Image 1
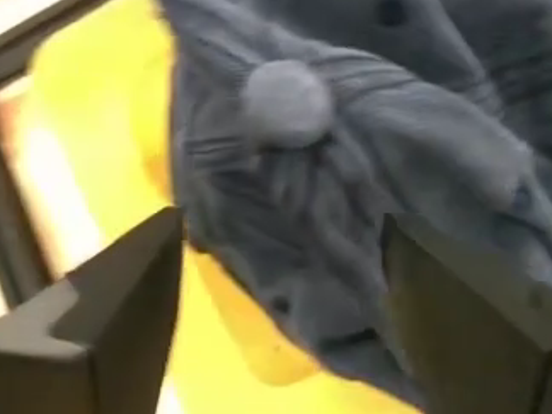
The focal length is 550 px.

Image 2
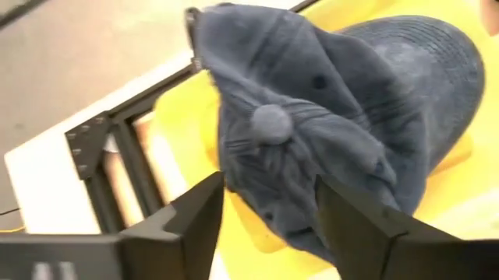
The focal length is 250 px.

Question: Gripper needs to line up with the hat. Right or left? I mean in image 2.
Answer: Right.

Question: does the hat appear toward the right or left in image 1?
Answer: Right.

